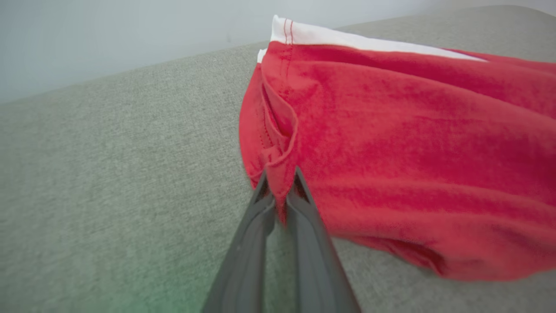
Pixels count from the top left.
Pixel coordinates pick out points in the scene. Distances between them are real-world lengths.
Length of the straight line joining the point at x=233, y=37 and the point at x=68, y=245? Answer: 31.1 centimeters
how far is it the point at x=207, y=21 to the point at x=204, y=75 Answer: 19.5 centimeters
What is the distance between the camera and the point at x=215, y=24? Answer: 29.0 centimeters
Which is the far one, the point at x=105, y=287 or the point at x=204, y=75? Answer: The point at x=204, y=75
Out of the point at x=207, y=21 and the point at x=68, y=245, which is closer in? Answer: The point at x=68, y=245
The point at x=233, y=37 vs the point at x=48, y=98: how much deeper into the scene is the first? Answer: 18.7 centimeters
